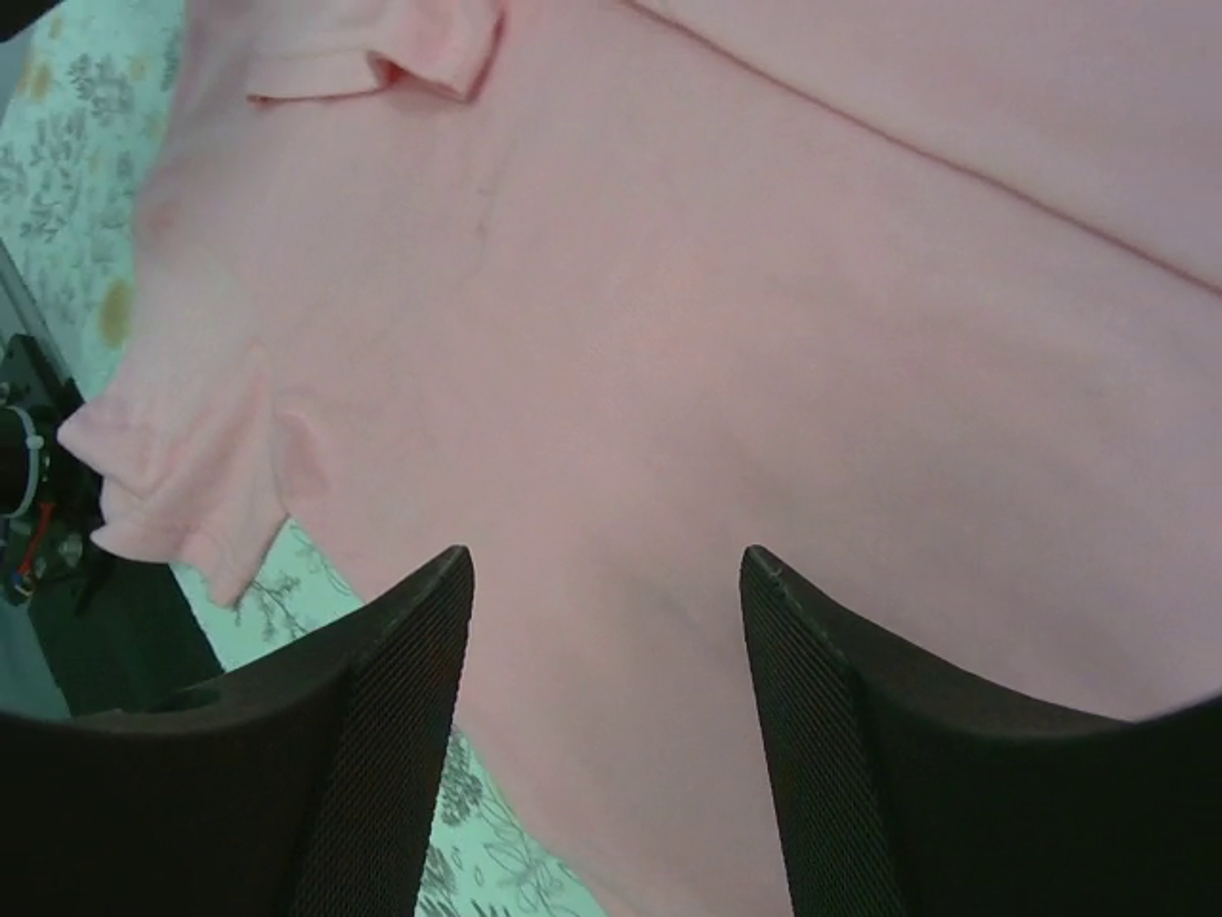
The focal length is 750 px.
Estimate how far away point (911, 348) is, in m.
0.18
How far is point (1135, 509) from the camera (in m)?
0.16
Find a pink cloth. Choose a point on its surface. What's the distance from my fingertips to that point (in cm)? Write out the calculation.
Where the fingertips would meet: at (604, 563), depth: about 14.9 cm
Pink cloth: at (621, 319), depth: about 23.0 cm
Forward = object depth - fingertip depth = 23.0 - 14.9 = 8.1 cm
Right of the fingertips: about 0.4 cm
Down from the fingertips: about -6.4 cm
Straight-line distance = sqrt(forward^2 + right^2 + down^2) = sqrt(8.1^2 + 0.4^2 + (-6.4)^2) = 10.3 cm
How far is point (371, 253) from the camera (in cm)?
29.8
